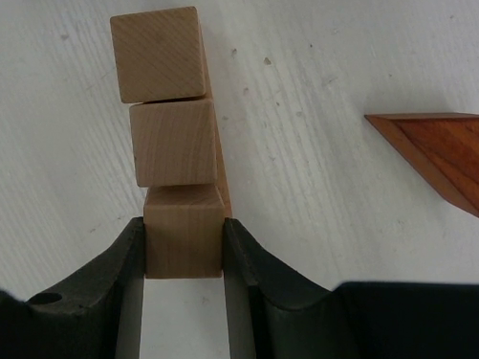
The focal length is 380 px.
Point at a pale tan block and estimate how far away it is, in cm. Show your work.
Position in the image: (174, 133)
Edge pixels: (171, 102), (177, 184)
Size in pixels = √((177 - 171)² + (184 - 102)²) = 82 px
Physical size ≈ 2.9 cm
Distance from the camera = focal length × physical size / size in pixels = 380 × 2.9 / 82 = 13.4 cm
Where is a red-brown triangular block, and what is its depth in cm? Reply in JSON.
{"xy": [446, 146], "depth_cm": 14.3}
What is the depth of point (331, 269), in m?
0.186
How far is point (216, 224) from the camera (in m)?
0.136
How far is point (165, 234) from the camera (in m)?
0.137
